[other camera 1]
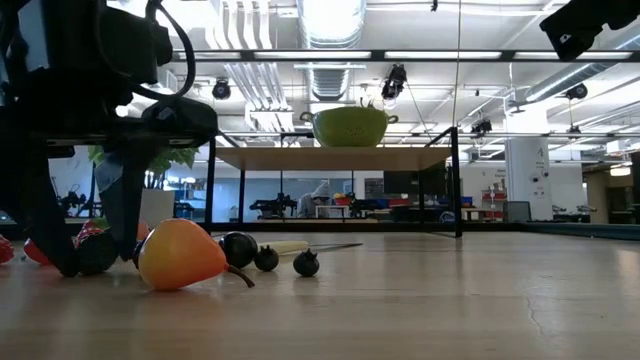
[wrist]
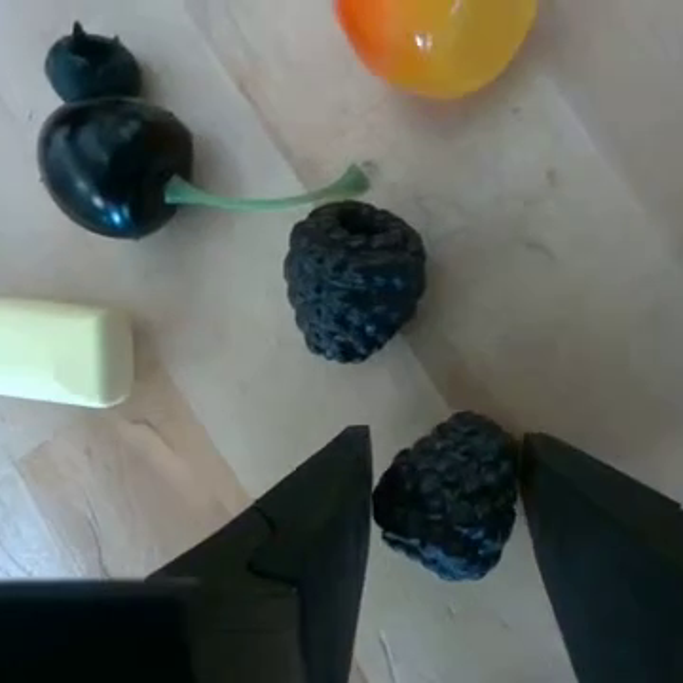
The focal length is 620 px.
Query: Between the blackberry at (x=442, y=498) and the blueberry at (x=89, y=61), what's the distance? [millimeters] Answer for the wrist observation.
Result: around 96mm
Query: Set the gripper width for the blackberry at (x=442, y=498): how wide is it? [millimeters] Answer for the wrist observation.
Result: around 21mm
